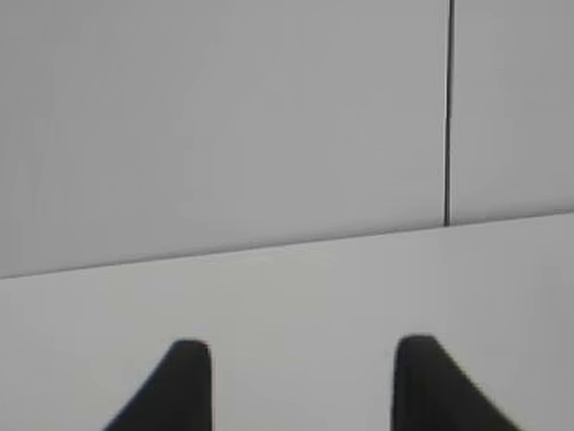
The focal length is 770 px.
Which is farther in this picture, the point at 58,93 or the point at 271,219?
the point at 271,219

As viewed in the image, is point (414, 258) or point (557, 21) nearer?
point (557, 21)

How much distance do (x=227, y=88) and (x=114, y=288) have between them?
16.2 centimetres

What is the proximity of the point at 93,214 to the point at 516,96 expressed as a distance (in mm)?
293

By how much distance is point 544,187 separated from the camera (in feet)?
1.790

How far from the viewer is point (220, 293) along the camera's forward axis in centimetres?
52.0

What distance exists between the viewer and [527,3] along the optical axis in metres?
0.459

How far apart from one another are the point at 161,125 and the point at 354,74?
0.416ft

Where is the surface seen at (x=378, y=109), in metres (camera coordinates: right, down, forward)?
(0.059, -0.069, 0.496)

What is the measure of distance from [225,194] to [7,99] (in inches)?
5.98

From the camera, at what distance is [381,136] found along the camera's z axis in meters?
0.508

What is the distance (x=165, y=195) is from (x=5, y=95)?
121 millimetres

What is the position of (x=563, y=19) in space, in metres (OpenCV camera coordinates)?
(0.169, -0.119, 0.467)

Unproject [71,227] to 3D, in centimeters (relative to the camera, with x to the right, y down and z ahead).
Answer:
(-14.9, 0.8, 53.5)

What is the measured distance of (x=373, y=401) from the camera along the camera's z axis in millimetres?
439

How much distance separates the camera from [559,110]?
0.508 m

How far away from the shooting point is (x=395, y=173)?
52.8 centimetres

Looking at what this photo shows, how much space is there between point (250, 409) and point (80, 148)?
197mm

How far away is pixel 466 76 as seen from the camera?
486 mm

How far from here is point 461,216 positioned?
55.5 centimetres
